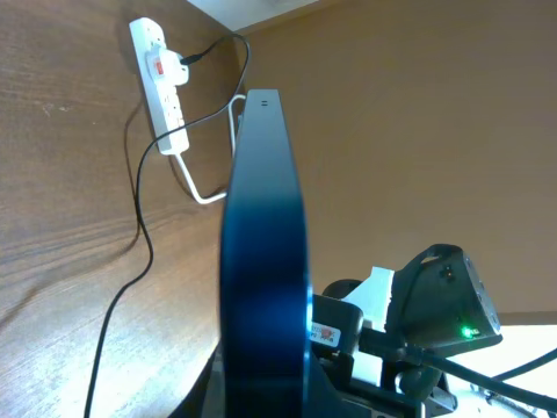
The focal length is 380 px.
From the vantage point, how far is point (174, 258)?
1.859ft

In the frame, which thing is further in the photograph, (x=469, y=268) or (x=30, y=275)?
(x=30, y=275)

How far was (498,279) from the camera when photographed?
2.782ft

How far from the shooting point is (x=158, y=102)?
1.836ft

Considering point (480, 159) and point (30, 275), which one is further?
point (480, 159)

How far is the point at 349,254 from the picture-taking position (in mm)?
938

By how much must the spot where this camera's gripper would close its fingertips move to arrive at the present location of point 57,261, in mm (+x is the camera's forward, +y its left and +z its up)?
(278, 220, -20)

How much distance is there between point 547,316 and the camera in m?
0.825

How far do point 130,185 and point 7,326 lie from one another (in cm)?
22.8

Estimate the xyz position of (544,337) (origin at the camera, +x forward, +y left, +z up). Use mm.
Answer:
(889, -620, -299)

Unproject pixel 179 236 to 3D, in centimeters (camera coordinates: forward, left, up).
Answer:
(59.0, 15.7, -4.3)

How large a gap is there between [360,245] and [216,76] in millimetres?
517

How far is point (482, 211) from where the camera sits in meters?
0.833

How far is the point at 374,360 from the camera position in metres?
0.190

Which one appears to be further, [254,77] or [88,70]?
[254,77]

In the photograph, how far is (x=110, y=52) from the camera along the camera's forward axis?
1.639ft

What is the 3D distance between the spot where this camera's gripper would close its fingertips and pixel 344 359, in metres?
0.088

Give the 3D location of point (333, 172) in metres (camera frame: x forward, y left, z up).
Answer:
(0.915, -0.132, 0.088)

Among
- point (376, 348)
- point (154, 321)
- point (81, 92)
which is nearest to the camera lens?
point (376, 348)

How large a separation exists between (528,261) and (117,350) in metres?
0.829

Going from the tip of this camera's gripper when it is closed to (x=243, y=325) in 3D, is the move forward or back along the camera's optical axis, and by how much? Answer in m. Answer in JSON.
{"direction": "back", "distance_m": 0.039}

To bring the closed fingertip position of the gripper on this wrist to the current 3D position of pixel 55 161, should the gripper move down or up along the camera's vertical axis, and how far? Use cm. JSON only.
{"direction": "up", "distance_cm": 8.3}

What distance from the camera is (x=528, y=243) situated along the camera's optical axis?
0.818 metres

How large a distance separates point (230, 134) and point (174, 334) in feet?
1.526

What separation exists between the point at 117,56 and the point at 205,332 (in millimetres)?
440

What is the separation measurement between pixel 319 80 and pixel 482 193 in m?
0.441

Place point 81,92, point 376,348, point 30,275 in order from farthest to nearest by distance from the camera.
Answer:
point 81,92, point 30,275, point 376,348
